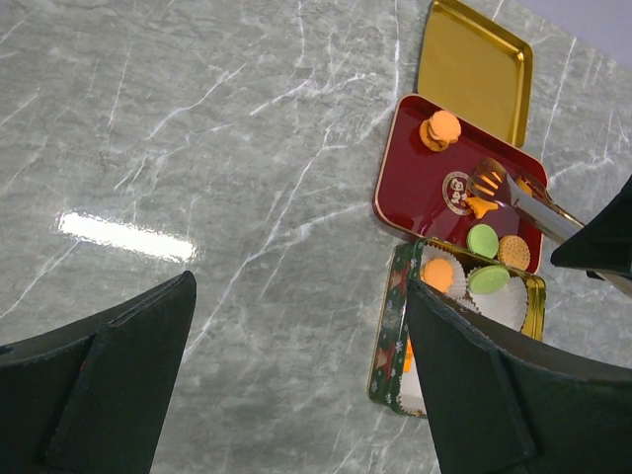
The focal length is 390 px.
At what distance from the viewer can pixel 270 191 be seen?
1.277 feet

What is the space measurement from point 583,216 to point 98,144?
2.032 feet

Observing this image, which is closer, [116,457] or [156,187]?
[116,457]

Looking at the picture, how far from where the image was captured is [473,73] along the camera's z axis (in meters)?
0.520

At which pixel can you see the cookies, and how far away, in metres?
[441, 128], 0.447 metres

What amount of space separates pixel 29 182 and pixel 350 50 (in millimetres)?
357

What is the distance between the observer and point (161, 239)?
345mm

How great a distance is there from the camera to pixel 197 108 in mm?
377

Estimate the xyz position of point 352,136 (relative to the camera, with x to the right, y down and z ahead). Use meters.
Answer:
(0.042, -0.115, 0.434)

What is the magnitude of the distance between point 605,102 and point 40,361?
79.7cm

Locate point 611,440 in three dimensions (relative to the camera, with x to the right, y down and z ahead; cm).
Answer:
(3.9, 2.7, 5.1)

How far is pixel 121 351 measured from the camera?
0.094 m

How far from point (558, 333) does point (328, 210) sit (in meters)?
0.349

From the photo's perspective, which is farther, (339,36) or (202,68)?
(339,36)

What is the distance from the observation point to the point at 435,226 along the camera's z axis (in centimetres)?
45.1

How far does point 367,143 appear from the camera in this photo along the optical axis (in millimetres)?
440

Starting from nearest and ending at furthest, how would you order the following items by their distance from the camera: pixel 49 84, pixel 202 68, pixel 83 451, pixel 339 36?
pixel 83 451 → pixel 49 84 → pixel 202 68 → pixel 339 36

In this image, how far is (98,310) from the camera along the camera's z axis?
12.52 inches
